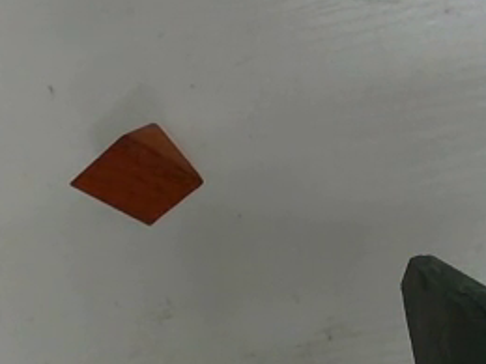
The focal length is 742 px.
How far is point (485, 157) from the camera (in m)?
0.25
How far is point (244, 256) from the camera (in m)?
0.28
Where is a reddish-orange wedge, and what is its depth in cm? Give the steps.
Position in the image: (137, 176)
Edges: (108, 204), (177, 148)
Apparent span = sqrt((177 - 108)**2 + (204 - 148)**2) = 89 px
True span ~ 3.3 cm
Depth = focal length * true span / apparent span = 742 * 3.3 / 89 = 27.5 cm
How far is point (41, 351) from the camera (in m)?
0.31
